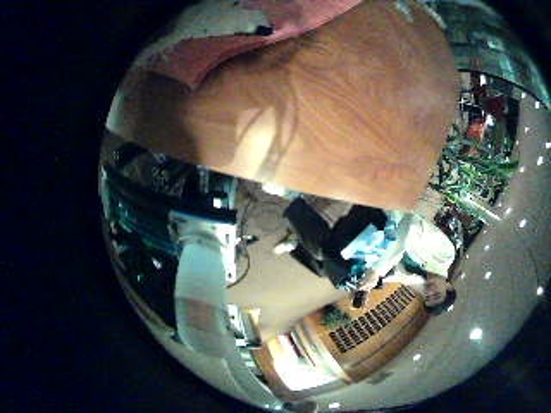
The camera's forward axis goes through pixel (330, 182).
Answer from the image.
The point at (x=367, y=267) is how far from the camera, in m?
around 0.490 meters

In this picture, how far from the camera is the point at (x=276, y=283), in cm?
around 133.7 centimeters

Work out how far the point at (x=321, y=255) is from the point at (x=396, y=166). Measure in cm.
around 49.9 centimeters

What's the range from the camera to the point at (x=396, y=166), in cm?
around 24.1 centimeters

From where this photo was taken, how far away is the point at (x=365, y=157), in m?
around 0.191 meters

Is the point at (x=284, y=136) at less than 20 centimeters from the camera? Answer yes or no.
yes

